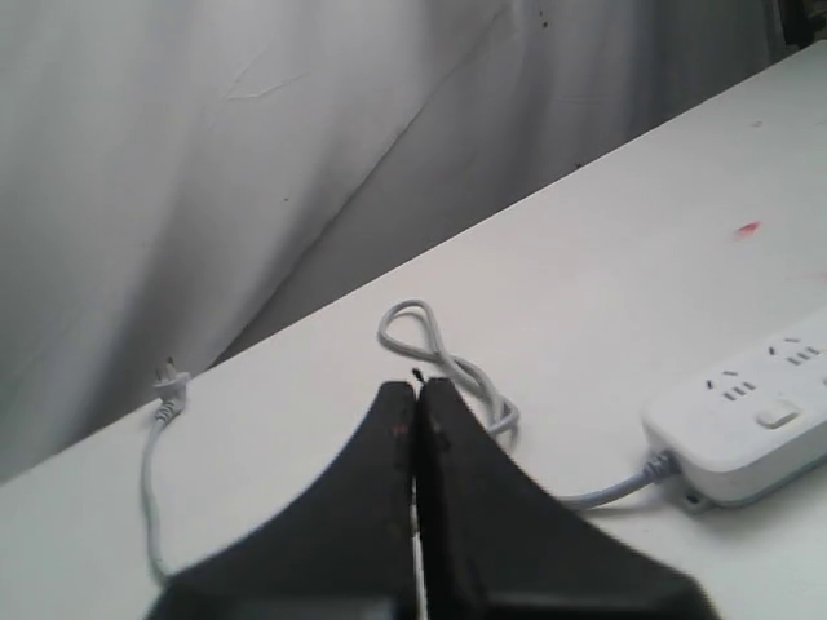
Input: Exercise: find the lateral displacement from the fingertips to the power strip seen at 761,432. [metres]
Output: right: 0.166
Input: Would the gripper still be short of the power strip seen at 761,432 after advancing 0.07m in the direction it points? Reply YES or NO.
Output: YES.
